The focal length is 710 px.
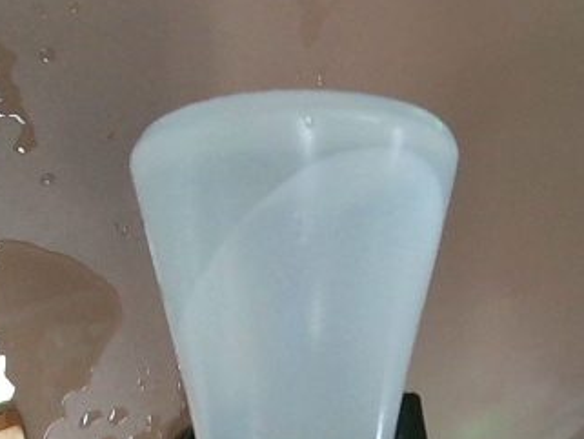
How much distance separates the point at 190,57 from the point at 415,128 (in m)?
0.346

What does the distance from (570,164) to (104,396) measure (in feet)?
1.581

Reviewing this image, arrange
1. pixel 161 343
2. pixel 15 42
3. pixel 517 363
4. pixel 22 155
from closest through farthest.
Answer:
pixel 15 42 < pixel 22 155 < pixel 161 343 < pixel 517 363

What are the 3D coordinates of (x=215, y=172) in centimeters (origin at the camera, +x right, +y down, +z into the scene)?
(-1.3, -0.8, 12.1)

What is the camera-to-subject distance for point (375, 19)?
1.633ft

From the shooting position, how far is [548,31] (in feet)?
1.915

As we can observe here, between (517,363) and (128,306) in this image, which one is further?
(517,363)

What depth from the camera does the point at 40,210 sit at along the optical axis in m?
0.456

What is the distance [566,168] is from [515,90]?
13.6 centimetres

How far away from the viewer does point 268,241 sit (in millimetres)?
119

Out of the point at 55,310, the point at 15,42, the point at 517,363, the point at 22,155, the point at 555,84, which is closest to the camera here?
the point at 15,42

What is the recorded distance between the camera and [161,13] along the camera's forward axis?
1.401ft

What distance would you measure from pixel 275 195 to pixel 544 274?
0.707 metres

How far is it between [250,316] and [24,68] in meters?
0.337

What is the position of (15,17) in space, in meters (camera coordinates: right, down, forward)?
(-0.151, -0.111, 0.392)

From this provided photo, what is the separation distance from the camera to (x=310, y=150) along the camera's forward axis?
0.388 ft

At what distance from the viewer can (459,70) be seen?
559 millimetres

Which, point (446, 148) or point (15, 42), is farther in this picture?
point (15, 42)

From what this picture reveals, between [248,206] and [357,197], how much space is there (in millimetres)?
18

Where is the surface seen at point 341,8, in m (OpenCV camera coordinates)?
(0.034, -0.147, 0.481)

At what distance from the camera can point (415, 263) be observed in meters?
0.128

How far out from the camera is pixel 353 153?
119 millimetres
